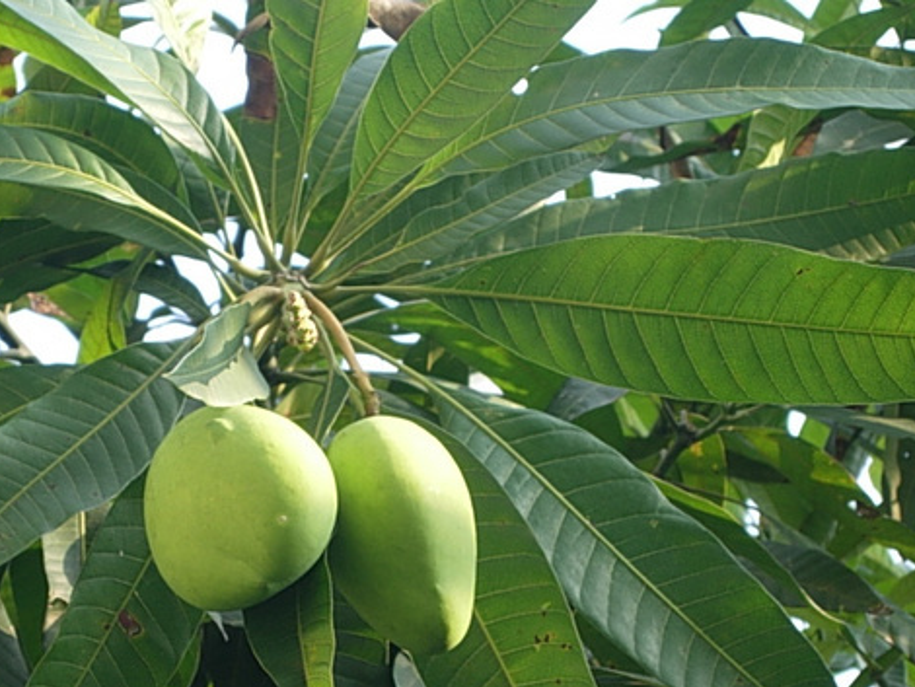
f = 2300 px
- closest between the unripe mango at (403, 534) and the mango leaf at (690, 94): the unripe mango
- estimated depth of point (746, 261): 88.2 centimetres
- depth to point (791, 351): 88.1 centimetres
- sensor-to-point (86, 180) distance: 96.7 centimetres
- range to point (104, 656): 89.9 centimetres
